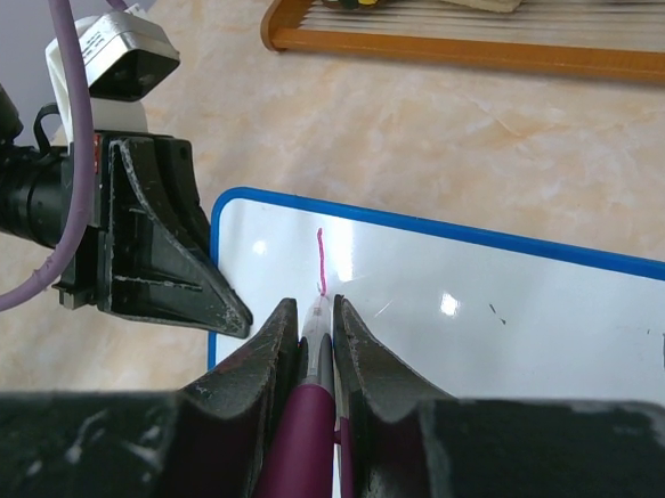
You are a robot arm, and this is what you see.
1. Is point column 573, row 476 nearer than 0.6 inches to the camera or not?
No
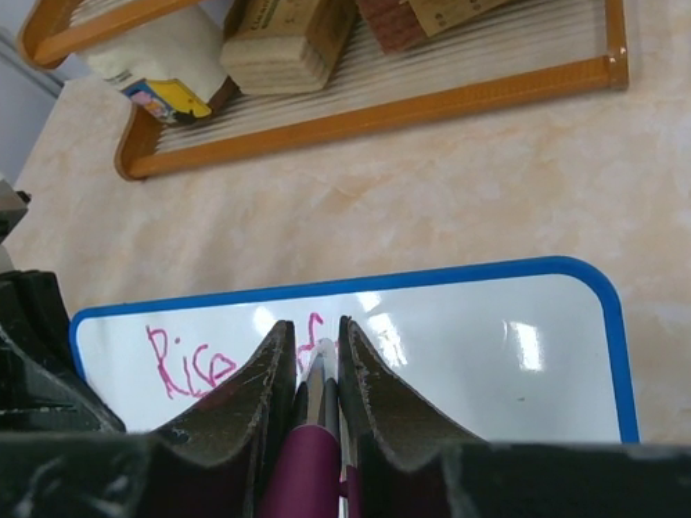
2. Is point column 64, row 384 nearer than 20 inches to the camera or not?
Yes
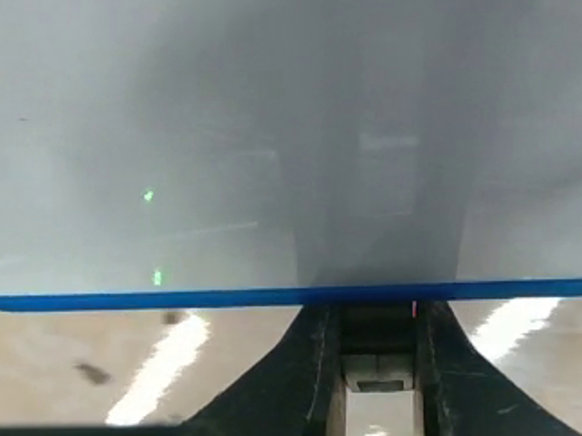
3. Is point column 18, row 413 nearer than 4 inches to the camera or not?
No
